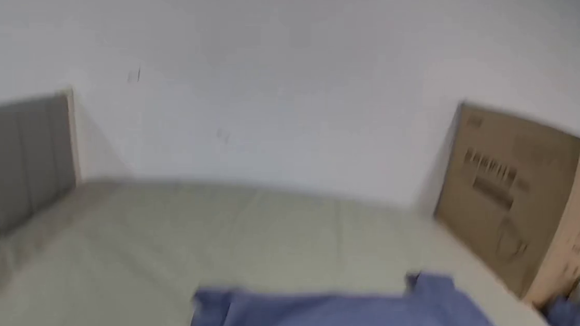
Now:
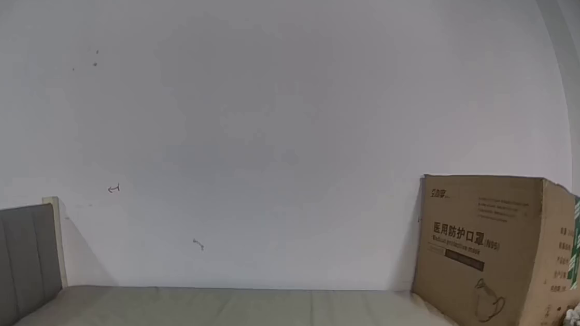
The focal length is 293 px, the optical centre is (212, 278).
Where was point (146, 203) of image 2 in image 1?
[168, 93]
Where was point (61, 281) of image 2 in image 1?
[75, 174]
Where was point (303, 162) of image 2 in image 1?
[340, 65]
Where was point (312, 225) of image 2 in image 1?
[344, 130]
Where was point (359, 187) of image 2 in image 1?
[396, 100]
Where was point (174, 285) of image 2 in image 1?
[194, 179]
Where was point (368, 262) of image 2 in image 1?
[396, 177]
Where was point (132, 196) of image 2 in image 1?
[153, 85]
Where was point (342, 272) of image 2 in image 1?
[369, 183]
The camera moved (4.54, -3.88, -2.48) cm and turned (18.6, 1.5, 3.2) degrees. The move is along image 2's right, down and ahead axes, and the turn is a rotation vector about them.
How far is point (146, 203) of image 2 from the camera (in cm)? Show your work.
Match in image 1: (168, 93)
Lens distortion: too large to triangulate
Depth by eye: about 109.2 cm
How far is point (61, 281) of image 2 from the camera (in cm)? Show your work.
Match in image 1: (75, 174)
Lens distortion: too large to triangulate
Depth by eye: about 113.7 cm
